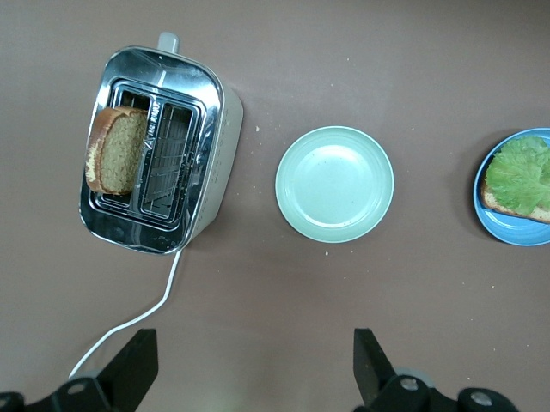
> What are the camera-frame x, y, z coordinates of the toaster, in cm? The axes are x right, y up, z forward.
(-9.9, 11.6, 39.3)
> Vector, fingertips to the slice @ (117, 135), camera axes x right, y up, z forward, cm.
(-17.1, 14.6, 21.0)
